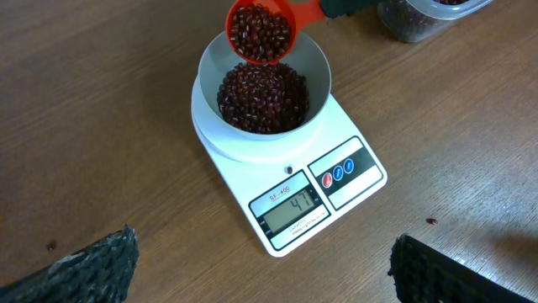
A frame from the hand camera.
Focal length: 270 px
The Euclidean distance from the gripper fingertips to the bowl near (305, 59) is 22.2 cm.
For the fingertips to be even with the white scale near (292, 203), the arm must advance 15.6 cm.
Counting only the direction the gripper points, the orange scoop is ahead of the jaw tips by 16.7 cm.
Depth aside, aligning with the orange scoop needs a move of 2.5 cm to the right and 7.6 cm up.
The TCP must translate sideways to align with the white scale, by 2.4 cm to the right.
